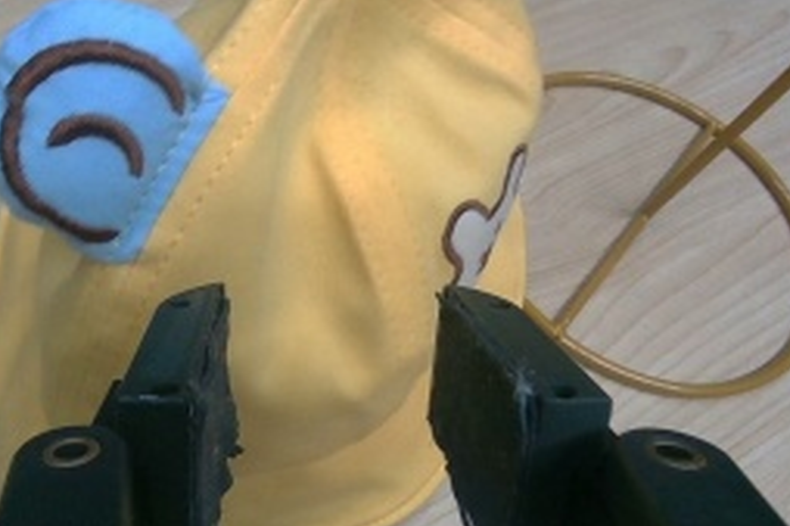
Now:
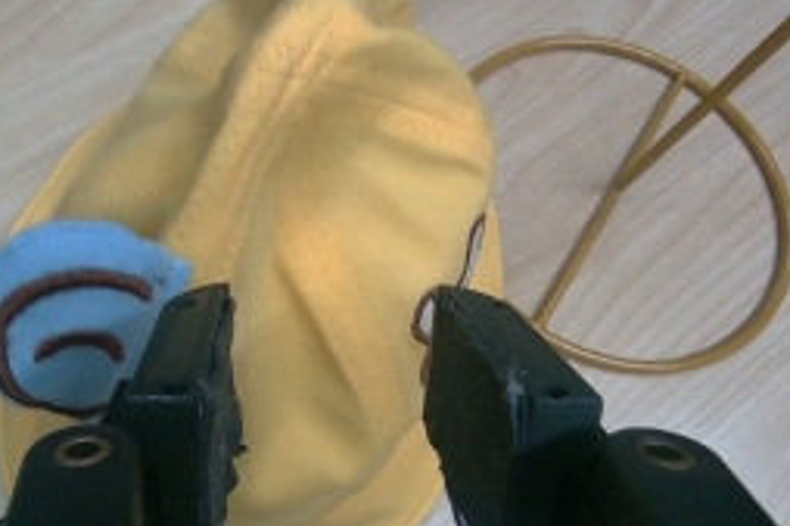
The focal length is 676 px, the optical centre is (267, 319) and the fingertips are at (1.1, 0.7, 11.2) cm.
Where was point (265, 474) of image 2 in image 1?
[267, 372]
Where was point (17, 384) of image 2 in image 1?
[23, 174]
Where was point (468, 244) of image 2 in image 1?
[507, 168]
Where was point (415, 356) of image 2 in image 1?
[441, 273]
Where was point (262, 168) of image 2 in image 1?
[313, 19]
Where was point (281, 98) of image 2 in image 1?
out of view
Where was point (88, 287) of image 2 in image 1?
[120, 66]
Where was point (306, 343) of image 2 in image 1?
[331, 234]
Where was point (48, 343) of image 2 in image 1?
[66, 126]
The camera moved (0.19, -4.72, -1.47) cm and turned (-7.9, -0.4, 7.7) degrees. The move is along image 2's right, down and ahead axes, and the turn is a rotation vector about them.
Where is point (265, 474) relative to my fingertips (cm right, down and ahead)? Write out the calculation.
Same point in image 1: (267, 372)
Lens distortion: small
With the camera's turn undone = (267, 372) rotated by (7.9, 0.4, -7.7) degrees = (273, 278)
Disparity in y = 278 - 474 = -196 px
Pixels from centre = 278 - 319 = -41 px
Depth = (focal length * move down - pixels from centre * move ahead) / disparity = (676 * (-4.72) - (-41) * (-1.47)) / (-196) = (-3190.72 - 60.27) / (-196) = -3250.99 / (-196) = 16.6 cm
Right of the camera = (x - centre x) * depth / focal length = (265 - 267) * 16.6 / 676 = 0.0 cm
Down from the camera = (y - centre y) * depth / focal length = (474 - 319) * 16.6 / 676 = 3.8 cm
Offset = (right, down, depth) - fingertips = (0.0, 3.8, 16.6) - (1.1, 0.7, 11.2) = (-1.1, 3.1, 5.4) cm
Would the fingertips close on that exact spot? no
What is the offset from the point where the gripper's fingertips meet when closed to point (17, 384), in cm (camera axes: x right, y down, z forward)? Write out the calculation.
Same point in image 1: (23, 174)
Lens distortion: small
With the camera's turn undone = (23, 174) rotated by (7.9, 0.4, -7.7) degrees = (-5, 109)
Disparity in y = 109 - 384 = -275 px
Pixels from centre = 109 - 319 = -210 px
Depth = (focal length * move down - pixels from centre * move ahead) / disparity = (676 * (-4.72) - (-210) * (-1.47)) / (-275) = (-3190.72 - 308.7) / (-275) = -3499.42 / (-275) = 12.7 cm
Right of the camera = (x - centre x) * depth / focal length = (17 - 267) * 12.7 / 676 = -4.7 cm
Down from the camera = (y - centre y) * depth / focal length = (384 - 319) * 12.7 / 676 = 1.2 cm
Offset = (right, down, depth) - fingertips = (-4.7, 1.2, 12.7) - (1.1, 0.7, 11.2) = (-5.8, 0.5, 1.5) cm
Would the fingertips close on that exact spot? no
